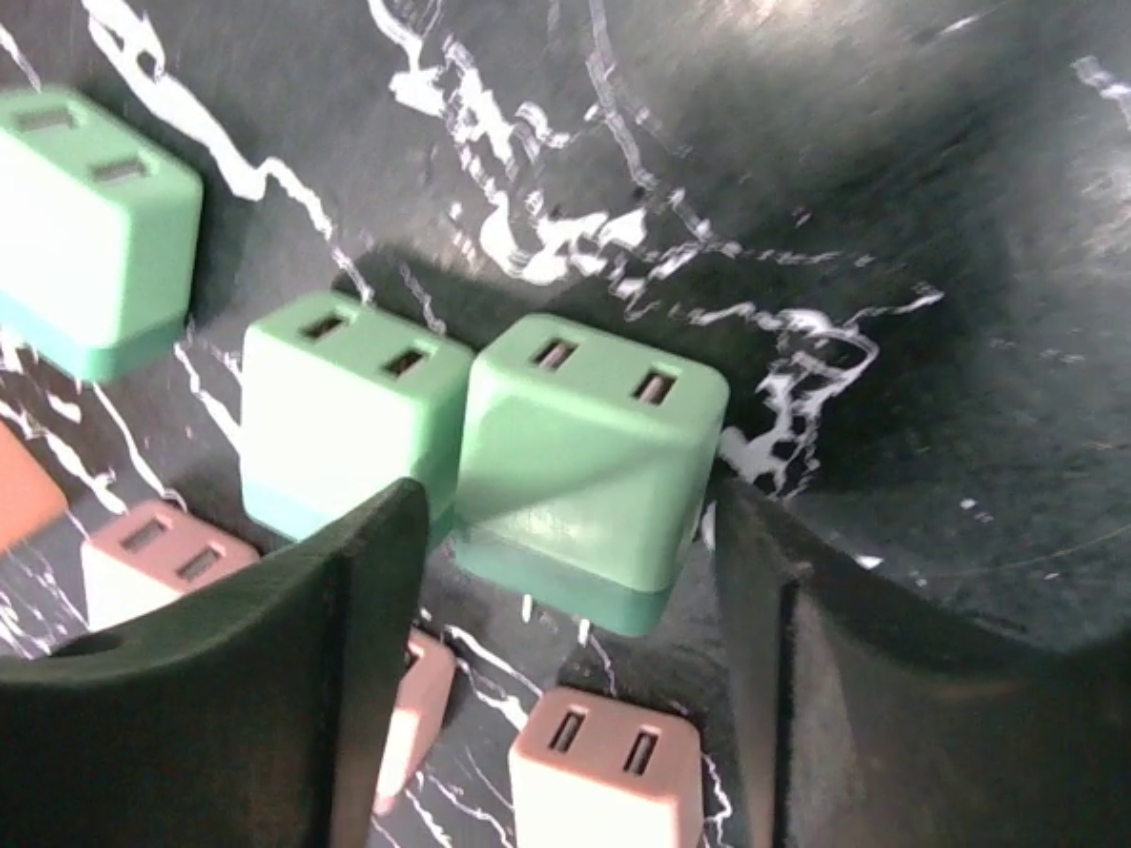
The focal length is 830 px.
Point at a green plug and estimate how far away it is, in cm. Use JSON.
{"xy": [592, 458], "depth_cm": 13.2}
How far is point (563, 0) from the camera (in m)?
0.124
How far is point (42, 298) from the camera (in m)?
0.161
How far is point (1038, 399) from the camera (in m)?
0.127
